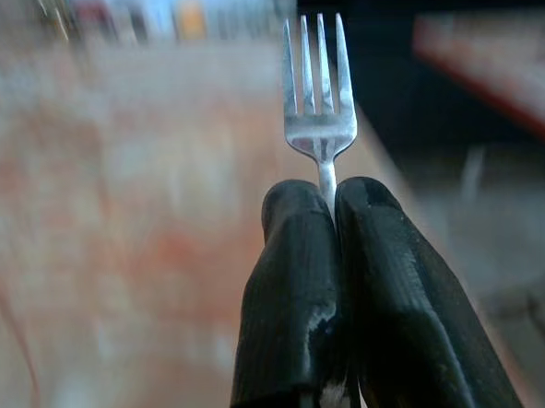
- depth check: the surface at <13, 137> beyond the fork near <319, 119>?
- Yes
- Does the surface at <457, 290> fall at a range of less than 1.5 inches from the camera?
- No
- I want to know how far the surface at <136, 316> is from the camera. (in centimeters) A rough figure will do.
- Roughly 20 centimeters
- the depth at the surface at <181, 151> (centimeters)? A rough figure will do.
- Roughly 35 centimeters
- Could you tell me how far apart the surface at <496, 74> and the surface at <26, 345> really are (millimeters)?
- Roughly 615 millimeters
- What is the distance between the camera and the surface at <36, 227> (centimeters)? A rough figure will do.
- Roughly 27 centimeters
